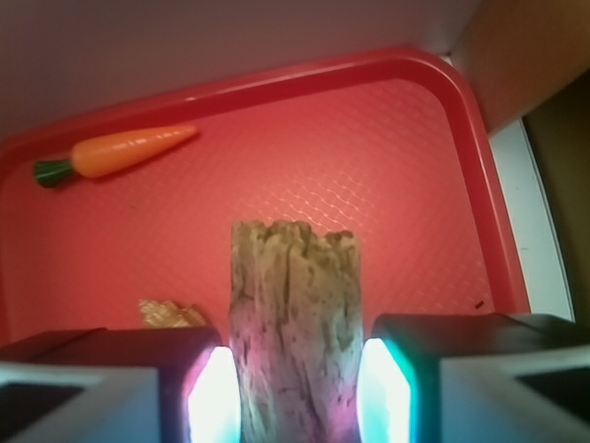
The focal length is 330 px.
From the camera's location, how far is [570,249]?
0.24 metres

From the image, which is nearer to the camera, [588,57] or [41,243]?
[588,57]

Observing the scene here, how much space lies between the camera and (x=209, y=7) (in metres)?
0.18

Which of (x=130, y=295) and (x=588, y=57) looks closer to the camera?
(x=588, y=57)

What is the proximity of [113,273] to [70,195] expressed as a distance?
0.239 feet

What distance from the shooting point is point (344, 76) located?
246 millimetres

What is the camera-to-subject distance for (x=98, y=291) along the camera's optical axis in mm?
239

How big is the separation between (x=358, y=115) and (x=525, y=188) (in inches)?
5.62

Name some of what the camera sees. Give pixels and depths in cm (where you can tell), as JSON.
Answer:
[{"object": "red tray", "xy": [379, 181], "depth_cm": 24.4}, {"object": "wood chip", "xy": [295, 318]}]

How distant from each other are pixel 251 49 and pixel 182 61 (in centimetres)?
4.8

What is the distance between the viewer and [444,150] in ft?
0.80

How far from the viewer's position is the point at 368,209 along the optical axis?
0.796 feet

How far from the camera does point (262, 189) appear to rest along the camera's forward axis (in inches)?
9.65

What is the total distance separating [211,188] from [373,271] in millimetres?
135

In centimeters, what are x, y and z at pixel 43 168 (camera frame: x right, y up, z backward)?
(-19.3, 4.1, -23.4)

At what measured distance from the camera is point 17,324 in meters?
0.24

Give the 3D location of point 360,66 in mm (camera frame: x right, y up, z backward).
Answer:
(49, 115, -242)
